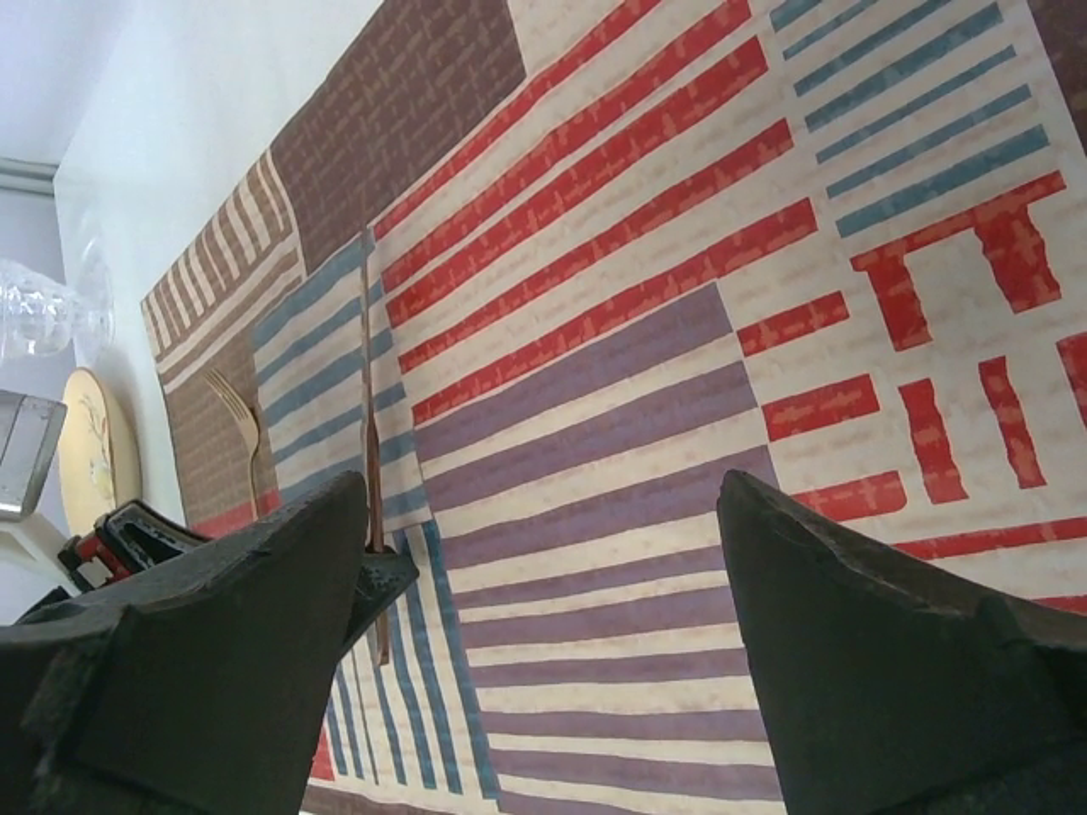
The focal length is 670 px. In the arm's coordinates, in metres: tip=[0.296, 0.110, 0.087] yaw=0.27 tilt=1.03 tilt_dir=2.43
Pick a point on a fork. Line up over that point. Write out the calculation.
Fork: at (243, 416)
Going straight down, the gripper lands at: (716, 442)
Error right in the picture ≈ -0.338 m
Error up in the picture ≈ -0.018 m, ignoring height (the point only appears above the landing spot because of the viewpoint)
Picture right, in the arm's axes = (cos(yaw), sin(yaw)) = (cos(0.27), sin(0.27)) = (0.964, 0.267)
Picture up, in the arm's axes = (-sin(yaw), cos(yaw)) = (-0.267, 0.964)
Move = error right · picture right + error up · picture up = -0.338 · (0.964, 0.267) + (-0.018) · (-0.267, 0.964) = (-0.321, -0.108) m
New position = tip + move = (0.296, 0.110) + (-0.321, -0.108) = (-0.025, 0.002) m
Length of the move = √((-0.321)² + (-0.108)²) = 0.339 m
Lined up before the move (within 0.02 m)? 0.339 ≥ 0.02, so no
